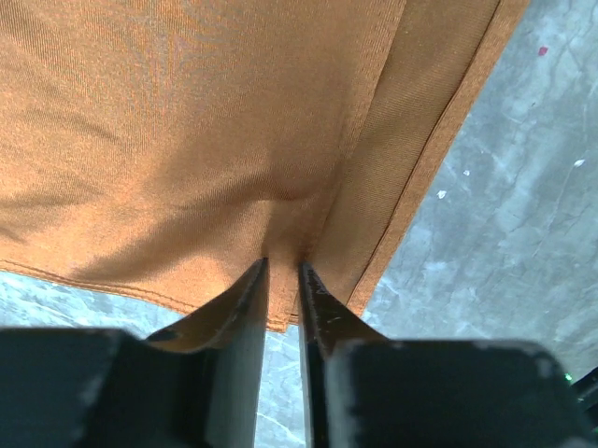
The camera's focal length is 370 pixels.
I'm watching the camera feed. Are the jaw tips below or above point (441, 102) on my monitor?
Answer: Below
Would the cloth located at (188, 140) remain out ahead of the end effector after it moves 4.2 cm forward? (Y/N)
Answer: N
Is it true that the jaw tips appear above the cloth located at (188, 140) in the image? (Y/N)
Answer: N
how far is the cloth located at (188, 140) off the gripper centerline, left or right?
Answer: Left by 3.3 cm
